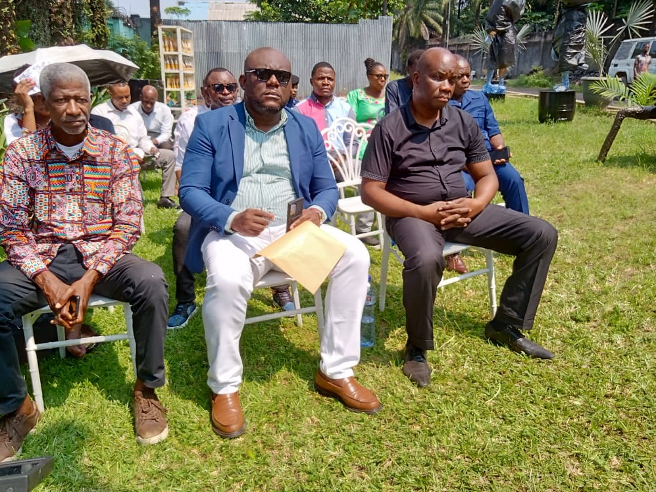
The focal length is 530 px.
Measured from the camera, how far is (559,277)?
4481mm

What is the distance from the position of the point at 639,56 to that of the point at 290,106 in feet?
52.0

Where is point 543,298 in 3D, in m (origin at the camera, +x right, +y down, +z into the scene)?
(1.67, 0.41, 4.14)

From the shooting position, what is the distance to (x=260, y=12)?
111 ft

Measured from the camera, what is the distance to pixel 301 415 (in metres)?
2.91

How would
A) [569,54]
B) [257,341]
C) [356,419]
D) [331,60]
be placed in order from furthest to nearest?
[331,60], [569,54], [257,341], [356,419]

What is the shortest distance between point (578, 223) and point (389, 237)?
2.76 m

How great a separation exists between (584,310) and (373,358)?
1661 millimetres

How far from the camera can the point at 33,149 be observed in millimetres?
2732

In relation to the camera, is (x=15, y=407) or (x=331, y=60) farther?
(x=331, y=60)

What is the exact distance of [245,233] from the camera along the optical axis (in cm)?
290

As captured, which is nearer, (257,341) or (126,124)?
(257,341)

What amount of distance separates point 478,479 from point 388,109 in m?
3.55

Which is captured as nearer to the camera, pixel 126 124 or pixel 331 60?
pixel 126 124

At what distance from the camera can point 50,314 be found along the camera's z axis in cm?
336

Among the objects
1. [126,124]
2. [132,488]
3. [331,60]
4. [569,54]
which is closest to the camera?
[132,488]

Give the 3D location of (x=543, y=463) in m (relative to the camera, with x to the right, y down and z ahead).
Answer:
(1.01, 1.02, 2.52)

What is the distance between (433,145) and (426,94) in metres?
0.33

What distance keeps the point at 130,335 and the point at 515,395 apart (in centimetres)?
215

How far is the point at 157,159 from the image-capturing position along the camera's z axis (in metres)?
7.49

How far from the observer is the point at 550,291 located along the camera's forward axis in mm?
4257

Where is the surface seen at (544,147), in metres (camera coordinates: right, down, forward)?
(3.58, -1.64, 8.84)

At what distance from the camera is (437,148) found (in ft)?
11.5
